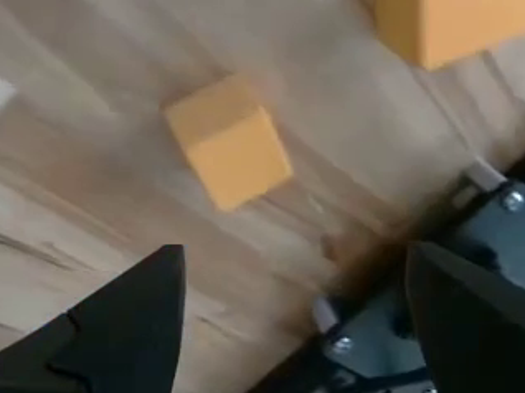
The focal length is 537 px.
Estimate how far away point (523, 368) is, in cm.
6.8
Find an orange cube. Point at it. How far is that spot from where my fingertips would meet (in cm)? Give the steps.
Where the fingertips would meet: at (304, 264), depth ≈ 10.9 cm
Orange cube: at (228, 142), depth ≈ 17.1 cm
Forward = object depth - fingertip depth = 17.1 - 10.9 = 6.2 cm
Right of the fingertips ≈ -1.8 cm
Down from the fingertips ≈ -2.8 cm
Distance = sqrt(forward^2 + right^2 + down^2) = sqrt(6.2^2 + (-1.8)^2 + (-2.8)^2) = 7.0 cm
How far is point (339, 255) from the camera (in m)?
0.269
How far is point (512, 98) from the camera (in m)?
0.249
